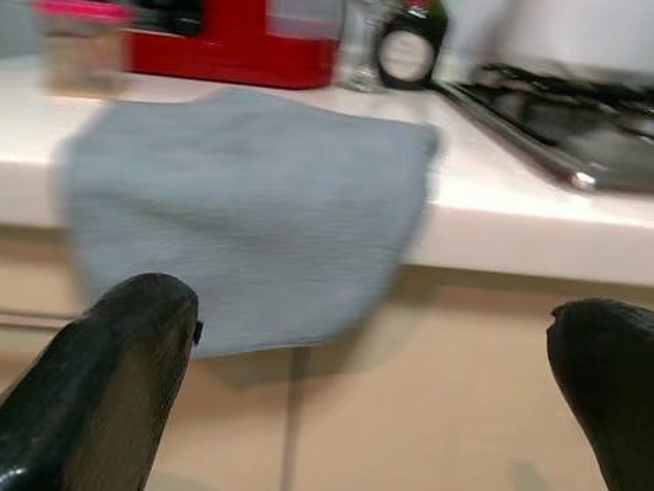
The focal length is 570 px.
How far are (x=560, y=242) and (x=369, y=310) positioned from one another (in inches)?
4.35

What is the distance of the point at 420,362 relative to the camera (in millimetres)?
353

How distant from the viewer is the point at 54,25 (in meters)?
0.433

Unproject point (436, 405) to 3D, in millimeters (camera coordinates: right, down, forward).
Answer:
(72, 106, 368)

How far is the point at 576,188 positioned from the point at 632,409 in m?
0.289

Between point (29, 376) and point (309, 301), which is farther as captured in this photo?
point (309, 301)

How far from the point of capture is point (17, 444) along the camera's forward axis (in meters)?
0.056

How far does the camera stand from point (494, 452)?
1.263ft

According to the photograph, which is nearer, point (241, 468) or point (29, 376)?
point (29, 376)

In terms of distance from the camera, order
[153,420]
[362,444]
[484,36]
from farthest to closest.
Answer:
1. [484,36]
2. [362,444]
3. [153,420]

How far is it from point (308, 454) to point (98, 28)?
0.366m

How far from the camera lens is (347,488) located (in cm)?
40.0

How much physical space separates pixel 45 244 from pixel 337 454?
0.757 ft

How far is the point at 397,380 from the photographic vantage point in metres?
0.359

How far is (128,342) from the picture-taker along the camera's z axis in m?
0.072

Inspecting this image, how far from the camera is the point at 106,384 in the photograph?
65mm

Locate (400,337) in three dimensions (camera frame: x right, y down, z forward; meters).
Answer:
(0.045, 0.057, 0.345)

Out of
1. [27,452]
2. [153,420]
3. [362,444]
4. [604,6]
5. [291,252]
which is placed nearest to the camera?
[27,452]

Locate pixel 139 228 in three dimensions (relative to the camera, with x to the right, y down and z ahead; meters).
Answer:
(-0.094, -0.008, 0.283)

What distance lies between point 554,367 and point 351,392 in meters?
0.274

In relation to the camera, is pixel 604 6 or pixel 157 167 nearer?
pixel 157 167

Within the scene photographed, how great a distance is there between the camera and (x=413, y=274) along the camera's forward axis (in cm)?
32.3

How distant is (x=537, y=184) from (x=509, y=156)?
0.066 m
